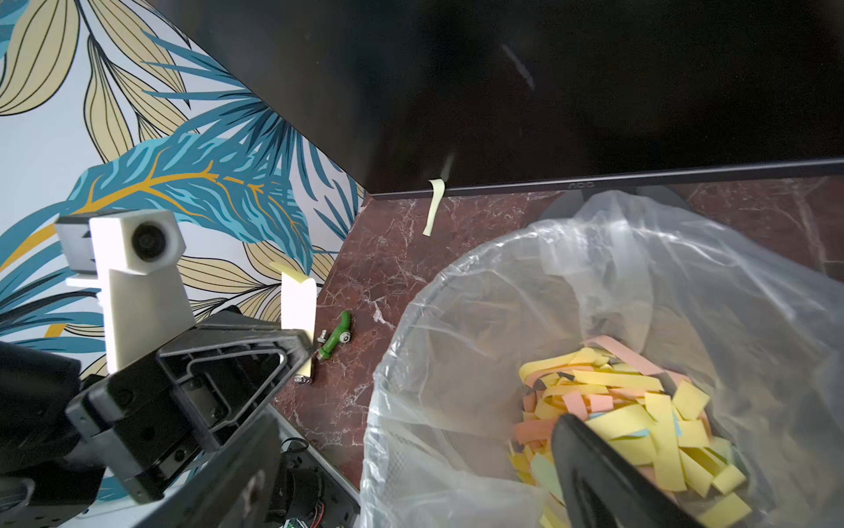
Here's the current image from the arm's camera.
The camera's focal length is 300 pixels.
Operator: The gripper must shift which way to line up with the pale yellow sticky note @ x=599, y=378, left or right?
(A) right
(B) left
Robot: A
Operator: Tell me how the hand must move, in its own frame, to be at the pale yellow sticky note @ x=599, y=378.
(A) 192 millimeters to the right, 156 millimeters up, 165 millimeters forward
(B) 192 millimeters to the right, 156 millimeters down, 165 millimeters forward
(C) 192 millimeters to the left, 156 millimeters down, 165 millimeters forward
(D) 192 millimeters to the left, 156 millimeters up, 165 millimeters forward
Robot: B
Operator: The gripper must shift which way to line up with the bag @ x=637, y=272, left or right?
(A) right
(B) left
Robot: A
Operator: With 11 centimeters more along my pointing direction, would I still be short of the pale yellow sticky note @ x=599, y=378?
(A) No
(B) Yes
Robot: B
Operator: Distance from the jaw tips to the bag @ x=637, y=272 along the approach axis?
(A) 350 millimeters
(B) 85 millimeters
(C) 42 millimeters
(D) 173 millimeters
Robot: B
